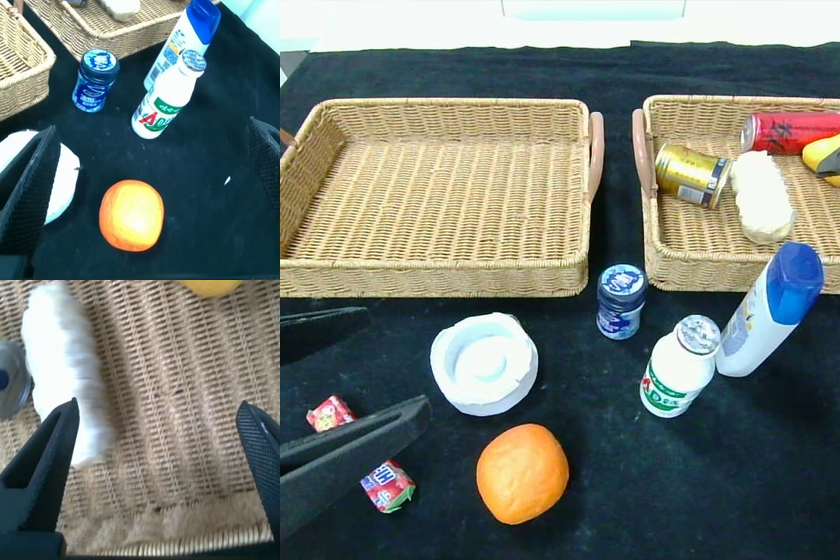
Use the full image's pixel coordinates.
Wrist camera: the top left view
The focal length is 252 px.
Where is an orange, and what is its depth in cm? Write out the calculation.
Location: (133, 215)
Edge pixels: (126, 251), (136, 180)
Size in the image = sqrt((136 - 126)^2 + (251 - 180)^2) = 72 px
Actual size: about 7.2 cm
Distance from the camera = focal length * actual size / size in the image = 252 * 7.2 / 72 = 25.2 cm
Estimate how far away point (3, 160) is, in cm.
26.8
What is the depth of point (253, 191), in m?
0.407
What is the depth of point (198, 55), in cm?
28.7
